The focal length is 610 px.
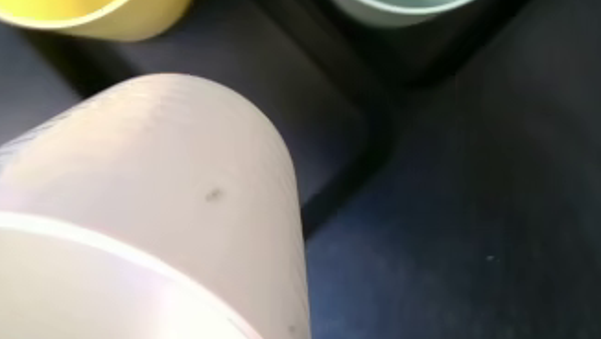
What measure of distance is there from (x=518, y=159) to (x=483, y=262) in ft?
0.16

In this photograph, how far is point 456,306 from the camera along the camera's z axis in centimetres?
27.7

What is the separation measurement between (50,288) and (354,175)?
180 mm

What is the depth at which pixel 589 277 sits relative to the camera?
27.4 centimetres

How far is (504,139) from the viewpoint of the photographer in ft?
0.89

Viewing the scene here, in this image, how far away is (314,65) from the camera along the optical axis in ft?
0.90

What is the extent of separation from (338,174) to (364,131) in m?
0.02

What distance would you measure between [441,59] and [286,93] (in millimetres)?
71

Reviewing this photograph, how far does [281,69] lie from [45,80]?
10.9 cm

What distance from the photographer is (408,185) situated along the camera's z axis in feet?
0.90

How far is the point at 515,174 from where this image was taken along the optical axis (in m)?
0.27

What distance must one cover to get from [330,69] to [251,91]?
0.122ft

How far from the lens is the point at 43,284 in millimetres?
111

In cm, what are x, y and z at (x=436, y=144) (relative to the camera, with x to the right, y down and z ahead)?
(6.1, -1.1, 27.4)

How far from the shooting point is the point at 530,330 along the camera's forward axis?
27.6 cm

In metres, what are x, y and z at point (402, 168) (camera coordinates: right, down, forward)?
(0.046, 0.000, 0.275)

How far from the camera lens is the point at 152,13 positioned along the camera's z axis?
227 mm

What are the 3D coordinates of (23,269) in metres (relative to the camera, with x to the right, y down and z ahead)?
(-0.050, 0.018, 0.108)
